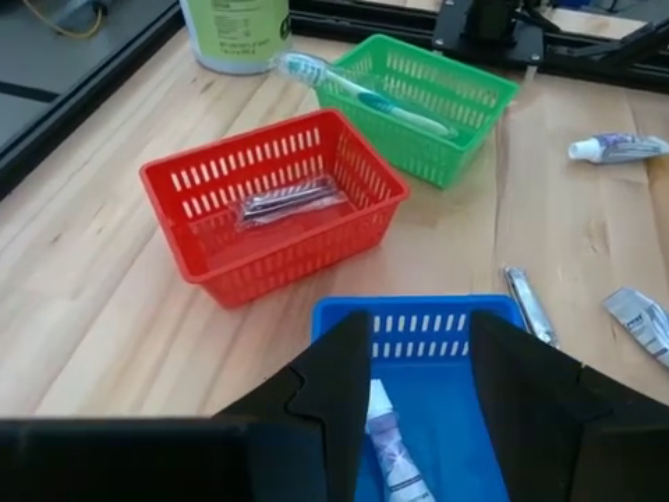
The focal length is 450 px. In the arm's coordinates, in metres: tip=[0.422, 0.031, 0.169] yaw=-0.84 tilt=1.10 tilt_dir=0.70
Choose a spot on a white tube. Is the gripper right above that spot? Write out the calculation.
White tube: at (392, 446)
Spot straight below the gripper: below the image
Error right in the image ≈ 0.003 m
Error up in the image ≈ 0.023 m
Image right, in the arm's axes = (cos(yaw), sin(yaw)) = (cos(-0.84), sin(-0.84)) = (0.667, -0.745)
Image up, in the arm's axes = (-sin(yaw), cos(yaw)) = (0.745, 0.667)
Move = error right × image right + error up × image up = 0.003 × (0.667, -0.745) + 0.023 × (0.745, 0.667) = (0.019, 0.013) m
New position = tip + move = (0.422, 0.031) + (0.019, 0.013) = (0.441, 0.044) m
Distance to move = √(0.019² + 0.013²) = 0.023 m
Lined up (within 0.02 m)? 0.023 ≥ 0.02, so no
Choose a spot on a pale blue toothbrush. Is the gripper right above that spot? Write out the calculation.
Pale blue toothbrush: at (365, 91)
Spot straight below the gripper: below the image
Error right in the image ≈ -0.018 m
Error up in the image ≈ 0.304 m
Image right, in the arm's axes = (cos(yaw), sin(yaw)) = (cos(-0.84), sin(-0.84)) = (0.667, -0.745)
Image up, in the arm's axes = (-sin(yaw), cos(yaw)) = (0.745, 0.667)
Move = error right × image right + error up × image up = -0.018 × (0.667, -0.745) + 0.304 × (0.745, 0.667) = (0.214, 0.216) m
New position = tip + move = (0.422, 0.031) + (0.214, 0.216) = (0.636, 0.247) m
Distance to move = √(0.214² + 0.216²) = 0.304 m
Lined up (within 0.02 m)? 0.304 ≥ 0.02, so no
